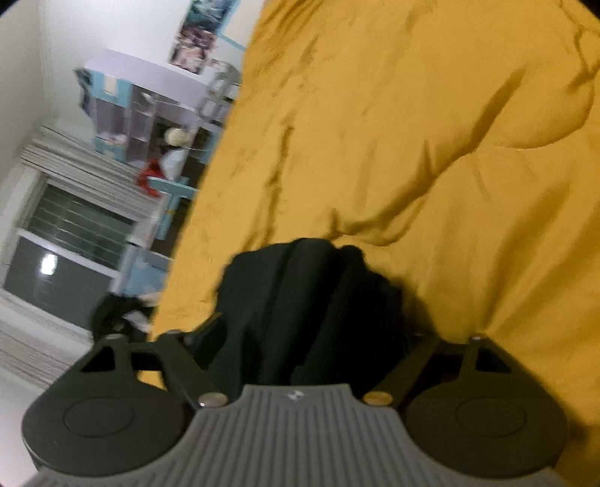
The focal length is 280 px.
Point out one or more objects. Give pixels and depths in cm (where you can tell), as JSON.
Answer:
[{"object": "window", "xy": [71, 243]}, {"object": "yellow bedspread", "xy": [431, 149], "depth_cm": 13.1}, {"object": "black garment", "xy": [300, 307]}]

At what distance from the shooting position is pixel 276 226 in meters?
0.309

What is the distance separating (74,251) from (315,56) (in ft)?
10.444

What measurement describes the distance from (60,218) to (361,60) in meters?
3.497

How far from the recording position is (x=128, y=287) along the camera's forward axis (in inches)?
100.78

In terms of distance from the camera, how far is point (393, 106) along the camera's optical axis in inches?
6.90

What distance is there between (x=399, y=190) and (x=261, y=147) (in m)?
0.431

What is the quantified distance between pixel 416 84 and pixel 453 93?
4.5 cm

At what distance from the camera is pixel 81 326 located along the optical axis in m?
2.231

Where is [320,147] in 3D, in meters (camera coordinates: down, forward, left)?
(-0.107, 0.273, -0.021)

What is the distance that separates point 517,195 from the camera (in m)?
0.080

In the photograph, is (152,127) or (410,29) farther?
(152,127)

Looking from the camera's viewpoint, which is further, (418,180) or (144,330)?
(144,330)

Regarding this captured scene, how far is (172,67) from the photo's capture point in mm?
1787

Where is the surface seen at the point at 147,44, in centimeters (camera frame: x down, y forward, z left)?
(-166.6, 154.0, 121.1)

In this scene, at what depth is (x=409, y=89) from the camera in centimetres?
16.3

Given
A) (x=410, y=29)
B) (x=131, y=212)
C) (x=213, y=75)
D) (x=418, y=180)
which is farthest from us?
(x=131, y=212)

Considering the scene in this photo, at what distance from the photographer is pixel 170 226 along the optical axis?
2757mm
